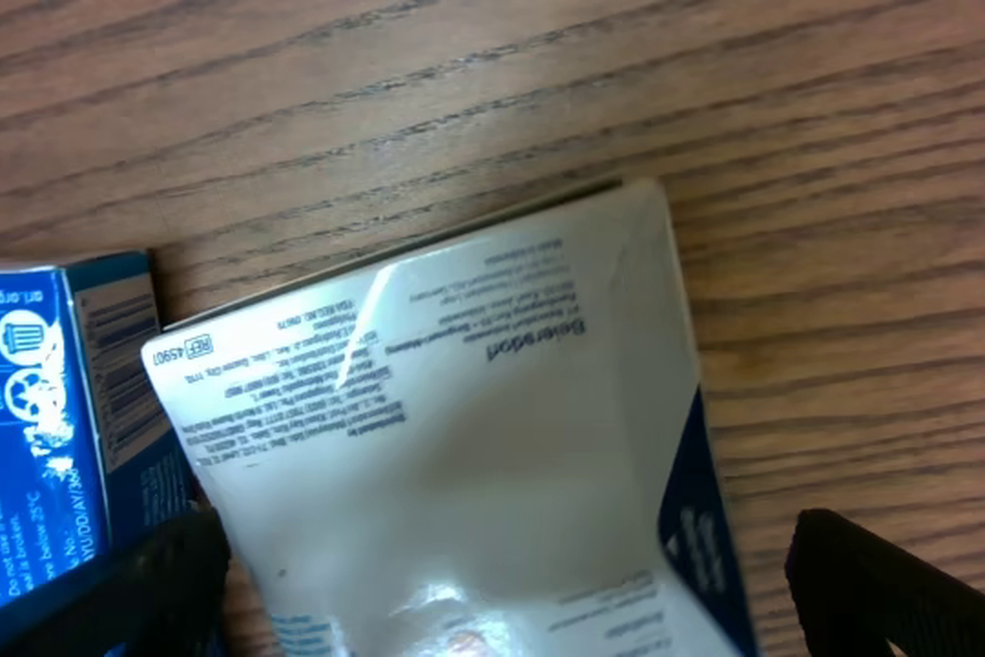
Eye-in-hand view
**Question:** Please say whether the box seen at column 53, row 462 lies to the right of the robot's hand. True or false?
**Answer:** False.

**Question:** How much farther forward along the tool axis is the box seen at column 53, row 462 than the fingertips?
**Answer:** 0.3 in more.

